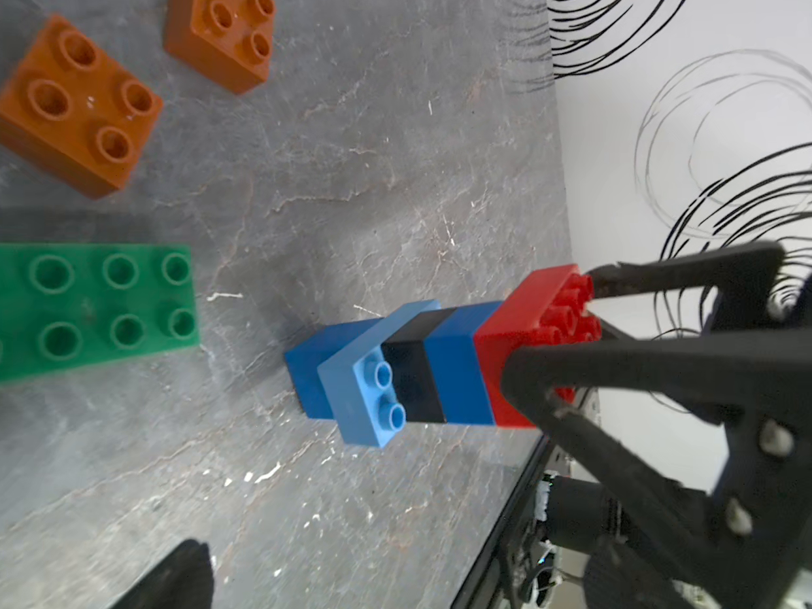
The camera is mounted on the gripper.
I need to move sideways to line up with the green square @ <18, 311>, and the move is 9.2 centimetres to the left.
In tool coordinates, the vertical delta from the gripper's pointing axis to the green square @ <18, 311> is 3.9 centimetres up.
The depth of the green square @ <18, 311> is 10.7 centimetres.
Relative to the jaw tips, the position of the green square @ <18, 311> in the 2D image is higher.
